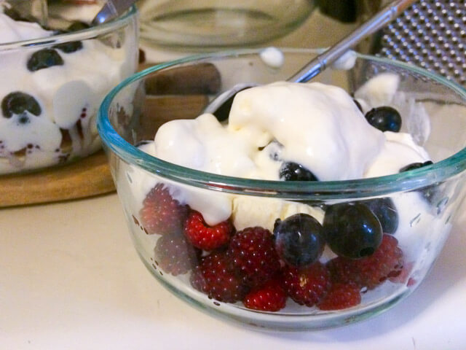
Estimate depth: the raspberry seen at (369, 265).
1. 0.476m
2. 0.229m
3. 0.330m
2
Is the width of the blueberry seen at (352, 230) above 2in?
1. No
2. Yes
1
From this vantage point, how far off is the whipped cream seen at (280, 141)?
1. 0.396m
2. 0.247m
2
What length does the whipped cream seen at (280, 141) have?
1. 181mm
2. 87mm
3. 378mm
2
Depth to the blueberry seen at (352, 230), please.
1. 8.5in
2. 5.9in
1
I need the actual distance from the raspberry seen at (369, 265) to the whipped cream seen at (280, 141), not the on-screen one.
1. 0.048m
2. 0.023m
1
